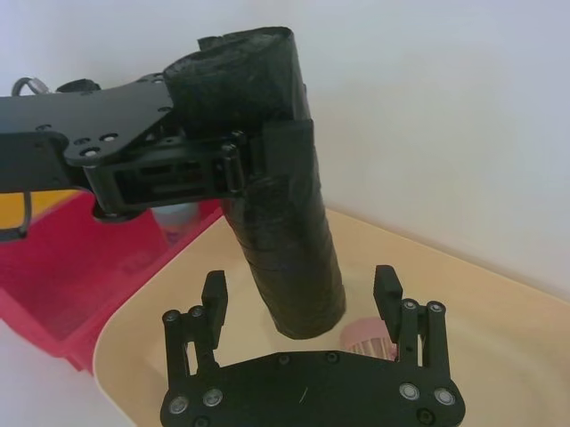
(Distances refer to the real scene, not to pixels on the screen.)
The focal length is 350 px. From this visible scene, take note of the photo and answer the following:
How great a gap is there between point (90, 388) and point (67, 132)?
291 mm

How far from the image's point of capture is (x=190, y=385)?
8.9 cm

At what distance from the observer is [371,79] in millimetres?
276

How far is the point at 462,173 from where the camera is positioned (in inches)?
10.96

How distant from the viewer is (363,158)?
13.03 inches

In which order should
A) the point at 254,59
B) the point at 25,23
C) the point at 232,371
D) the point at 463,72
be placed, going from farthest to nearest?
the point at 25,23 > the point at 463,72 > the point at 254,59 > the point at 232,371

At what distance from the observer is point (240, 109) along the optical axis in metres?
0.129

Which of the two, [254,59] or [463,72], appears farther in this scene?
[463,72]

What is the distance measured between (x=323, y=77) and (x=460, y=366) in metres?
0.284

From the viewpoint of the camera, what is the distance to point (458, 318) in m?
0.339

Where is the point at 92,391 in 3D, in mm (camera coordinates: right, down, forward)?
(-180, 166, 321)

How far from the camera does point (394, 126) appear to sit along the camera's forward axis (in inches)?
11.42

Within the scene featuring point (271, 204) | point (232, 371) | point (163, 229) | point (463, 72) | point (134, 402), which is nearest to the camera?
point (232, 371)

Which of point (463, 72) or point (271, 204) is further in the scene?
point (463, 72)

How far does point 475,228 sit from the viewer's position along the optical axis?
303 mm

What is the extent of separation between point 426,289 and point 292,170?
0.274 metres

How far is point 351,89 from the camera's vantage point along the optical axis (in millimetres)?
293

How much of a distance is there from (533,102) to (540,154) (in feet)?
0.123

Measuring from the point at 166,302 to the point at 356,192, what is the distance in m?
0.215

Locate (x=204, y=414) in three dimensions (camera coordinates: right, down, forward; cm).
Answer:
(-1.9, 4.7, 8.2)

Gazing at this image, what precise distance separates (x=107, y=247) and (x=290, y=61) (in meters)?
0.395

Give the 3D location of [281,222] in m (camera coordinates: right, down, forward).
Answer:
(-0.002, 0.004, 0.155)

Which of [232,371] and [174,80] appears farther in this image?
[174,80]
